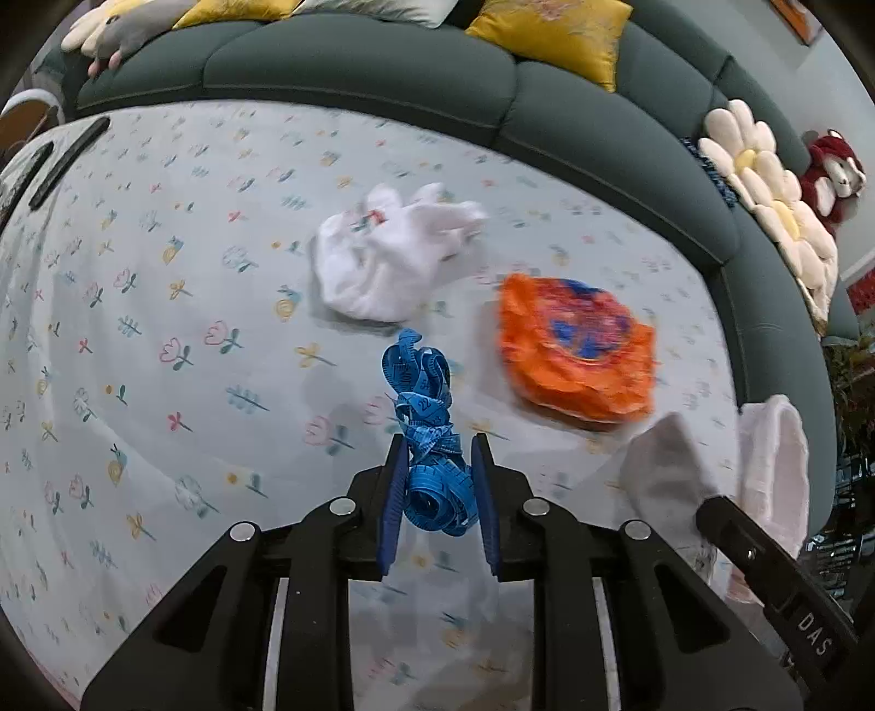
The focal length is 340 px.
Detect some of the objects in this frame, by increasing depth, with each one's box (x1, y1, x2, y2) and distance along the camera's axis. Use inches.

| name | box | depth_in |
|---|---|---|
| white cloth | [562, 412, 721, 577] | 5.4 |
| white cloth | [314, 183, 486, 322] | 6.3 |
| orange plastic package | [498, 273, 655, 425] | 7.7 |

